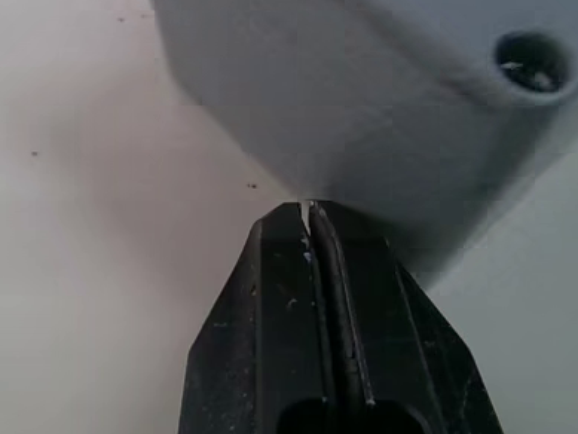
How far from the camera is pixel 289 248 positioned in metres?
0.078

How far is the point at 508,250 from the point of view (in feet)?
0.358

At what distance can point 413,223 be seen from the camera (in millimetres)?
80

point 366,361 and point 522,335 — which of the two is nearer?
point 366,361

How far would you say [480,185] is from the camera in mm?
67

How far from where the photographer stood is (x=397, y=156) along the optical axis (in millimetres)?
68

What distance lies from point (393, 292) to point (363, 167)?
0.053 ft

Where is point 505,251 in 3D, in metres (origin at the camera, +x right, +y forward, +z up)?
(0.039, 0.109, -0.006)

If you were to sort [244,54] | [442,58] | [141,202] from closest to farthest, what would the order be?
[442,58], [244,54], [141,202]

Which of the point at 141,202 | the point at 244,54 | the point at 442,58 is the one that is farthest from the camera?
the point at 141,202

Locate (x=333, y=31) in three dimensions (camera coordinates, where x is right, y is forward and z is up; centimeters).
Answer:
(0.5, 6.5, 2.1)

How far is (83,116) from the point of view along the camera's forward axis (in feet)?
0.377

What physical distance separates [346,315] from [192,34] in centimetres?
5.6

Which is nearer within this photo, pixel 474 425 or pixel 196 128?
pixel 474 425

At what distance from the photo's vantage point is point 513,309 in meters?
0.104

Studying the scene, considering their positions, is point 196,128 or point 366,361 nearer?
point 366,361

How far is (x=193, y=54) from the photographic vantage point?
0.102 m

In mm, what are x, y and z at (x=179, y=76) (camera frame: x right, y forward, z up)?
(-23, 117, 29)

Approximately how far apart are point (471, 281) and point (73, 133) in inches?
3.17

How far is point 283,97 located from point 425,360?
4.0cm

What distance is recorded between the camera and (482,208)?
7.1 cm
